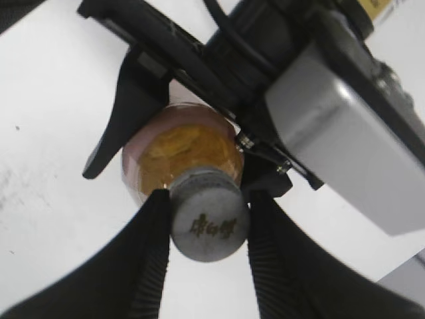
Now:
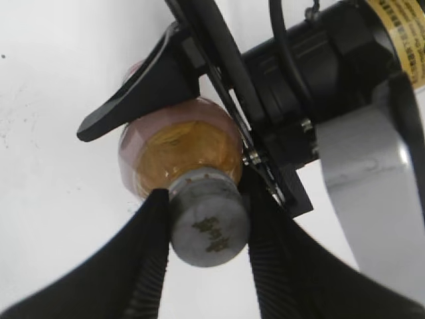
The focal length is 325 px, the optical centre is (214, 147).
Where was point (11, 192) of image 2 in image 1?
[67, 243]
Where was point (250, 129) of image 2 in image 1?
[234, 117]
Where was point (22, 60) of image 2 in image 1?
[34, 124]
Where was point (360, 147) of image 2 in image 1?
[304, 99]
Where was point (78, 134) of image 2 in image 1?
[83, 175]
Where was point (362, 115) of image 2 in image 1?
[299, 66]
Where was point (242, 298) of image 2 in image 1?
hidden
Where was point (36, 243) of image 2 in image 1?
hidden
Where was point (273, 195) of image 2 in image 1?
[288, 171]
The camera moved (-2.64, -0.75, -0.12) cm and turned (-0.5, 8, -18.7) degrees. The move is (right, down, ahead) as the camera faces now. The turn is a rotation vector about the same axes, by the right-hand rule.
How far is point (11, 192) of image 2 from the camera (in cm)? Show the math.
Match in image 1: (67, 243)
Lens distortion: small
Without the rotation = (67, 243) rotated by (0.5, -8, 18.7) degrees = (-16, 184)
Shift in x = -16 - 11 = -27 px
Pixels from centre = -16 - 214 = -230 px
Depth = (focal length * move right - pixels from centre * move ahead) / shift = (325 * (-2.64) - (-230) * (-0.12)) / (-27) = (-858 - 27.6) / (-27) = -885.6 / (-27) = 32.8 cm
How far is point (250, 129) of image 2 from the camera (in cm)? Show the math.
Match in image 1: (234, 117)
Lens distortion: small
Without the rotation = (234, 117) rotated by (0.5, -8, 18.7) degrees = (198, 115)
Shift in x = 198 - 250 = -52 px
Pixels from centre = 198 - 214 = -16 px
Depth = (focal length * move right - pixels from centre * move ahead) / shift = (325 * (-2.64) - (-16) * (-0.12)) / (-52) = (-858 - 1.92) / (-52) = -859.92 / (-52) = 16.5 cm
